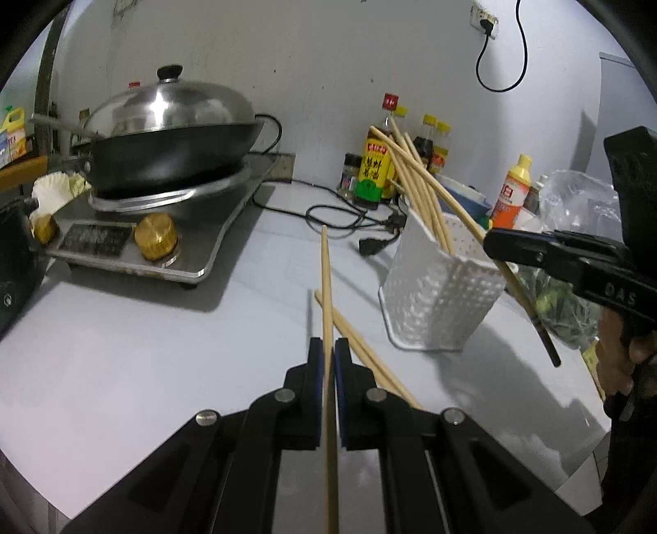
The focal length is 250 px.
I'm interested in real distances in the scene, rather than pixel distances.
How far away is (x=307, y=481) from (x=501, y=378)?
9.34 inches

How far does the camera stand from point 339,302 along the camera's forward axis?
0.29 m

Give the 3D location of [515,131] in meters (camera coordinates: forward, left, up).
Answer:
(0.493, -0.569, 0.447)

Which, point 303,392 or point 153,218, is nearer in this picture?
point 303,392

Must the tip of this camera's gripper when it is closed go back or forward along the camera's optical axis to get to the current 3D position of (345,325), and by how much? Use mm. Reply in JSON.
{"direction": "forward", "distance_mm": 126}

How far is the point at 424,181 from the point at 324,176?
42.2 cm

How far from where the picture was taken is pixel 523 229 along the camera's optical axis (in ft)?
1.18

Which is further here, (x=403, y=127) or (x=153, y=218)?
(x=403, y=127)

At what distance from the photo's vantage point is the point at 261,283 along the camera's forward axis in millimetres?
291

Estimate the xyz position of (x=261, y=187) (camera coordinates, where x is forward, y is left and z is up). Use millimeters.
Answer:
(551, 150, 220)

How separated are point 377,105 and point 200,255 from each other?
549mm

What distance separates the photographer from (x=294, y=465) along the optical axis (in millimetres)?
143

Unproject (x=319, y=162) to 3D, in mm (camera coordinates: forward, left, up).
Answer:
(584, 15, 295)

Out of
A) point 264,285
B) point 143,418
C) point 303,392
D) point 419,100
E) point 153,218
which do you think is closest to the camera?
point 303,392

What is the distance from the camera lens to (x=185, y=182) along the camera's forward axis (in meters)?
0.26

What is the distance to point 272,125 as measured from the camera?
20.28 inches

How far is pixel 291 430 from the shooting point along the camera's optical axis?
6.8 cm

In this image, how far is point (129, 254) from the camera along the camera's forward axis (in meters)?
0.19

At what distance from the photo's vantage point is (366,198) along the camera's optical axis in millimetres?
522

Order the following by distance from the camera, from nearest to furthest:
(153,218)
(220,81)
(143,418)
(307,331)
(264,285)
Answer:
1. (143,418)
2. (153,218)
3. (307,331)
4. (264,285)
5. (220,81)

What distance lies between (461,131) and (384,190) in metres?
0.30

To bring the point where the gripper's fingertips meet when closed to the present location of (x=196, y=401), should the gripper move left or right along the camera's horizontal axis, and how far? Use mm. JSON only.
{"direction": "left", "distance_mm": 103}

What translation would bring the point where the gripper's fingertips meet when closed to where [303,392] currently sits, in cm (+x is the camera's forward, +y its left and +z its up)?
(-4.7, 0.8, -0.5)

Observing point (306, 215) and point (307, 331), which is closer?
point (307, 331)

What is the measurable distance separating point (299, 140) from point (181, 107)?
1.245 feet

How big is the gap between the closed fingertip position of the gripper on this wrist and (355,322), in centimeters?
14.0

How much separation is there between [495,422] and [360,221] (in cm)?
40.4
